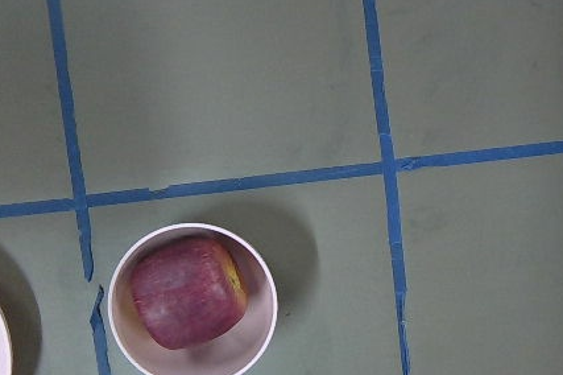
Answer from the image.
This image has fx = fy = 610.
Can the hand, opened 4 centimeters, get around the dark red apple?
no
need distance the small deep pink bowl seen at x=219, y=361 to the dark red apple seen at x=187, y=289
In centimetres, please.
about 7.4 centimeters
